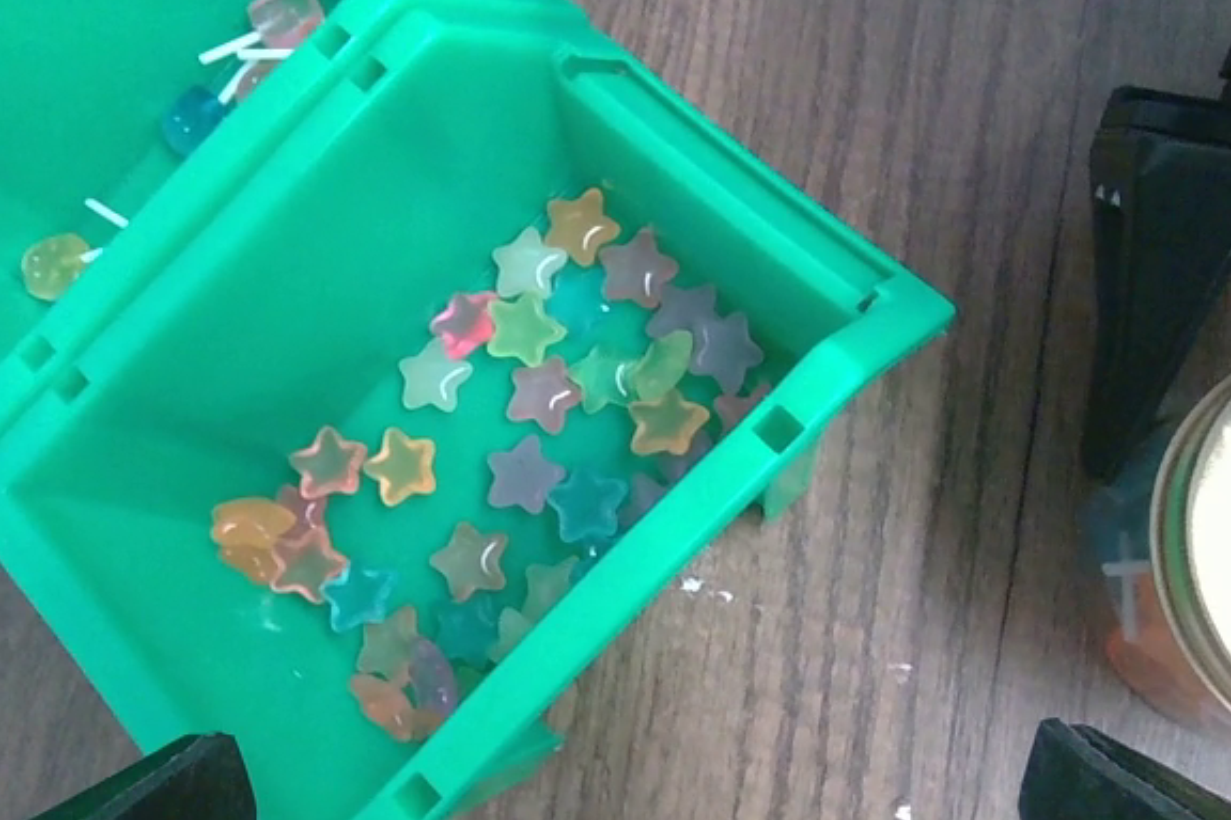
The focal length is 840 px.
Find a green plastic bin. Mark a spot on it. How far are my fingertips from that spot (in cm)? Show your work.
Where the fingertips would meet: pixel (638, 781), depth ≈ 9.5 cm
Green plastic bin: pixel (285, 261), depth ≈ 18.4 cm
Ahead = object depth - fingertip depth = 18.4 - 9.5 = 8.9 cm
Right of the fingertips ≈ -7.8 cm
Down from the fingertips ≈ -8.2 cm
Distance = √(ahead² + right² + down²) = √(8.9² + (-7.8)² + (-8.2)²) = 14.4 cm
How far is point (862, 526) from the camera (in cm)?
21.6
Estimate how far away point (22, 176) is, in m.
0.247
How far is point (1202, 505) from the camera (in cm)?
14.1
